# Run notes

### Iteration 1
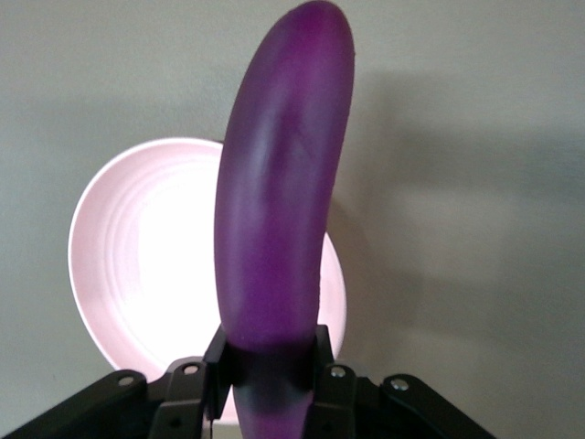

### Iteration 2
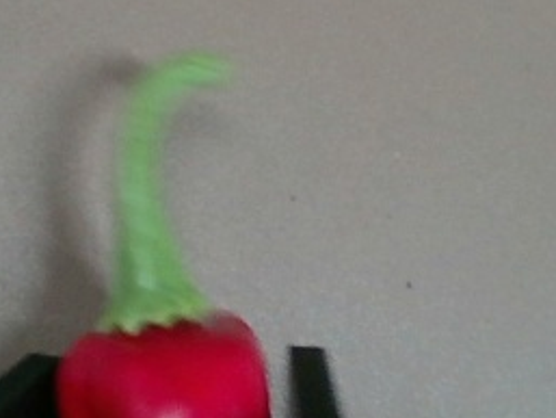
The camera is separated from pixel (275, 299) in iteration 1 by 12.5 centimetres.
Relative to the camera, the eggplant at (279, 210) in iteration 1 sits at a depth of 11.6 centimetres.
